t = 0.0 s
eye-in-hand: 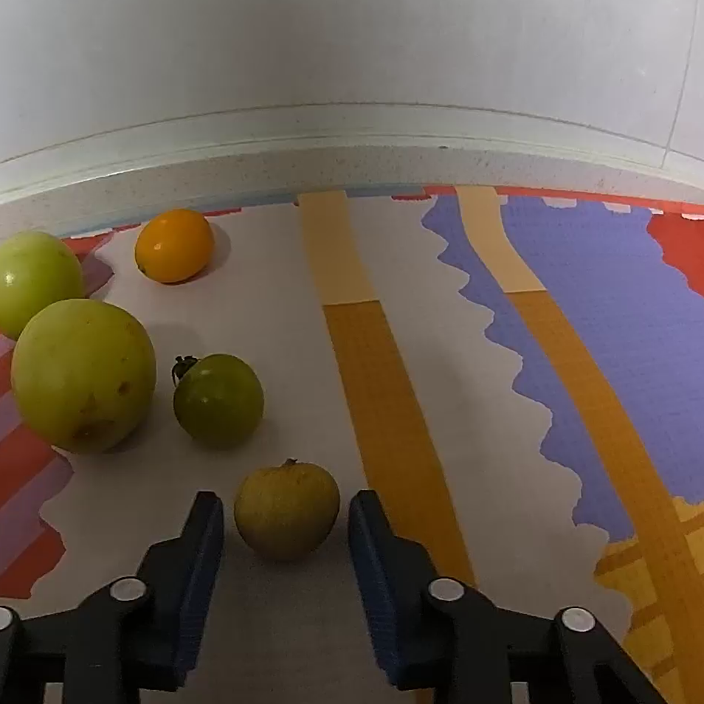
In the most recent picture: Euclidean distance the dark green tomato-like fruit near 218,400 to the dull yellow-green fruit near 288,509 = 4.2 cm
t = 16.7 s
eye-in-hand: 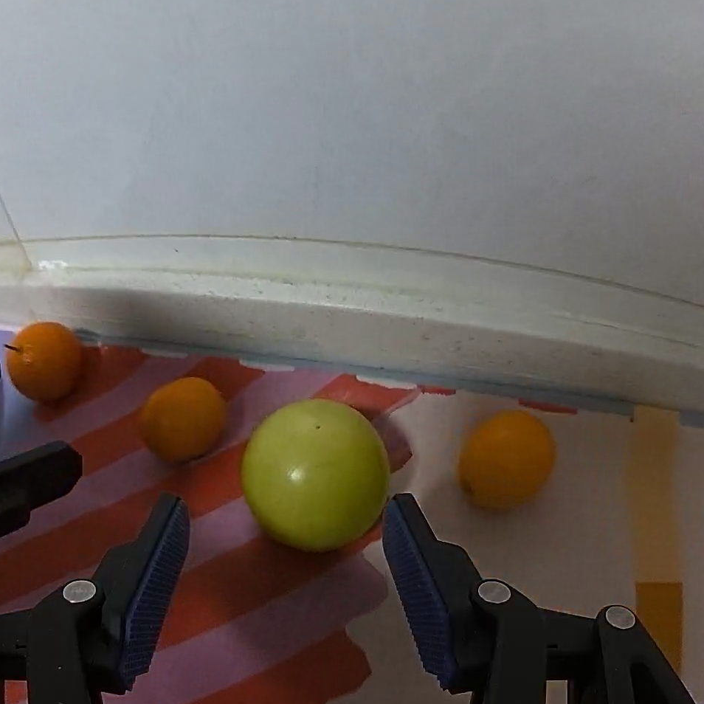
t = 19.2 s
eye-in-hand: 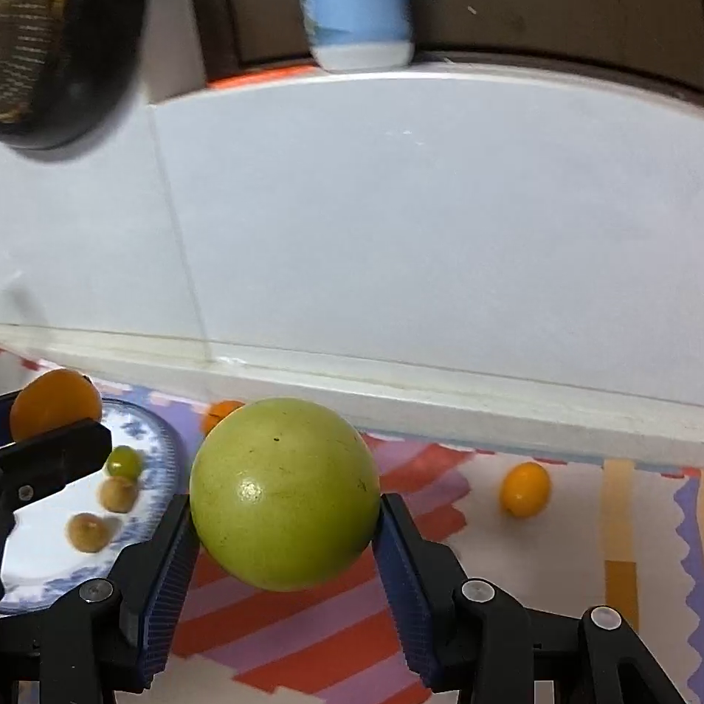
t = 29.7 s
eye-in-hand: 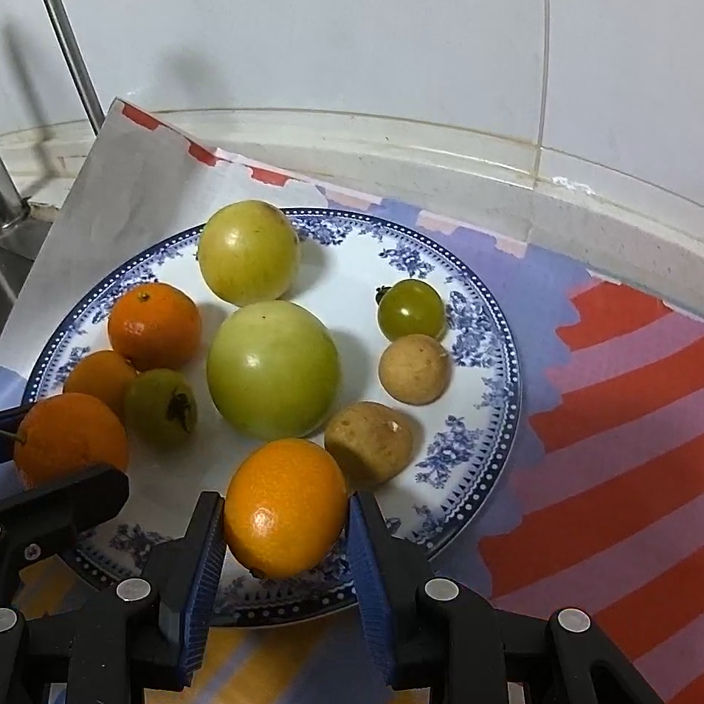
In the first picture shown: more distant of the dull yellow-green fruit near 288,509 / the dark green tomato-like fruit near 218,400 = the dark green tomato-like fruit
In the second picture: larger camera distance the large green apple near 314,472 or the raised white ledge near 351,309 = the raised white ledge
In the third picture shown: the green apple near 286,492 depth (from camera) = 9.7 cm
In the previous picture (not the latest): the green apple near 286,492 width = 4.7 cm
